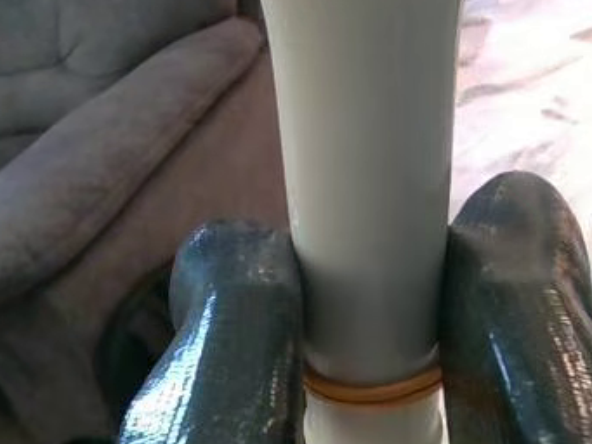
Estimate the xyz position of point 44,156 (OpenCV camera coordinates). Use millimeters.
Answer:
(-329, -85, 939)

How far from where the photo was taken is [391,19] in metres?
0.070

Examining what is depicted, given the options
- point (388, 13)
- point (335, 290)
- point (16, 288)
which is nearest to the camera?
point (388, 13)

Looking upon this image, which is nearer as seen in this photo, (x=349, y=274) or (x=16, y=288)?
(x=349, y=274)

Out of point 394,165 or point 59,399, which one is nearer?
point 394,165

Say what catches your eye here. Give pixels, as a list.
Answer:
- rubber band [365,384]

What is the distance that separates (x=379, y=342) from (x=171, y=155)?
93.5 cm

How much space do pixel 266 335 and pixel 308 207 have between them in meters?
0.021

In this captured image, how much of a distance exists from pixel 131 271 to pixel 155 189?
117 mm

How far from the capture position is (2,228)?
2.781ft

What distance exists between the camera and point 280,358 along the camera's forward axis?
6.9 centimetres

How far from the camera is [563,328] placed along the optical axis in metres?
0.068

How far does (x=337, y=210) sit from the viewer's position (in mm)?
83

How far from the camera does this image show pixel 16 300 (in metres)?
0.867

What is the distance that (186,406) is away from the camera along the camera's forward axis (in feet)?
0.202

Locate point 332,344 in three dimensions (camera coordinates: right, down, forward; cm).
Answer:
(0.5, 1.6, 9.5)

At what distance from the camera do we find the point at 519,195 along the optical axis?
9.7 centimetres

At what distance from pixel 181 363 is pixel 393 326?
0.034 metres
